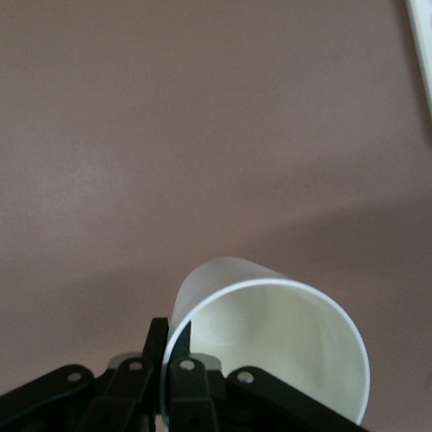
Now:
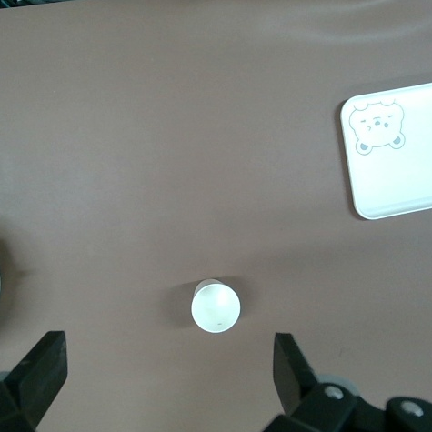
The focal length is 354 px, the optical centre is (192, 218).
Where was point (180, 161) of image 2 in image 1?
[122, 91]
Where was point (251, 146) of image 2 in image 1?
[240, 49]
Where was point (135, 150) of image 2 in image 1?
[47, 83]
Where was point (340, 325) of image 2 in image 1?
[423, 337]
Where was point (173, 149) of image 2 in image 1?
[108, 73]
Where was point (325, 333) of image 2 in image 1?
[397, 352]
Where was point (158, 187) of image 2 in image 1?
[92, 141]
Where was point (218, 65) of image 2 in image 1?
out of view
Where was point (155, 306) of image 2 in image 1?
[114, 330]
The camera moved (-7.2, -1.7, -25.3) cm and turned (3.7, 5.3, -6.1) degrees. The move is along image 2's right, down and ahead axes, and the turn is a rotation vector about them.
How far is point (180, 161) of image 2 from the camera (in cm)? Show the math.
In image 1: (122, 91)
Lens distortion: small
Corrected for the turn = (122, 91) rotated by (-3.7, -5.3, 6.1) degrees = (102, 105)
Parallax in x = 102 − 180 = -78 px
Pixels from centre = 102 − 192 = -90 px
Depth = (focal length × move right − pixels from centre × move ahead) ÷ parallax = (354 × (-7.2) − (-90) × (-25.3)) ÷ (-78) = (-2548.8 − 2277) ÷ (-78) = -4825.8 ÷ (-78) = 61.9 cm
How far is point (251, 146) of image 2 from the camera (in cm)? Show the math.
In image 1: (240, 49)
Lens distortion: small
Corrected for the turn = (240, 49) rotated by (-3.7, -5.3, 6.1) degrees = (222, 82)
Parallax in y = 82 − 146 = -64 px
Pixels from centre = 82 − 218 = -136 px
Depth = (focal length × move down − pixels from centre × move ahead) ÷ parallax = (354 × (-1.7) − (-136) × (-25.3)) ÷ (-64) = (-601.8 − 3440.8) ÷ (-64) = -4042.6 ÷ (-64) = 63.2 cm
